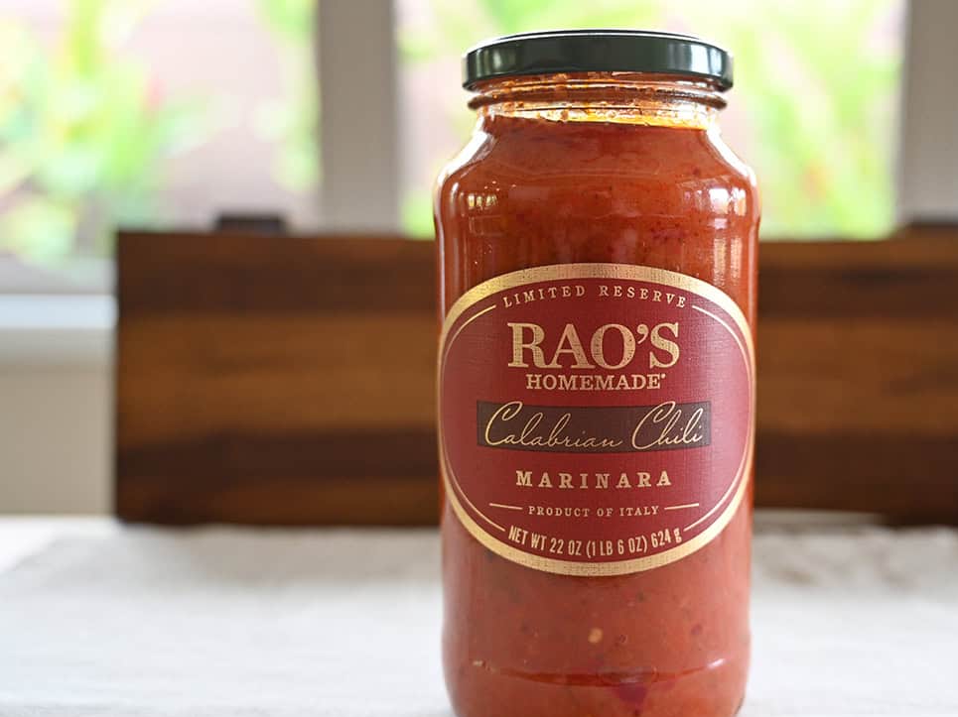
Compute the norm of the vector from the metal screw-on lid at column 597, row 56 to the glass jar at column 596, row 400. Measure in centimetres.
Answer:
8.4 cm
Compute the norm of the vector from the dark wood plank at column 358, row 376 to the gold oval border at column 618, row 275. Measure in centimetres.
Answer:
24.8 cm
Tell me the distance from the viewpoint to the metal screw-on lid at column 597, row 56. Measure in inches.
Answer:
15.8 in
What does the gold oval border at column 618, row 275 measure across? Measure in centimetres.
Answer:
8.0 cm
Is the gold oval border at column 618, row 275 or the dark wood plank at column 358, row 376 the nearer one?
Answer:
the gold oval border
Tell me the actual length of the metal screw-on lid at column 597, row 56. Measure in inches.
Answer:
2.6 in
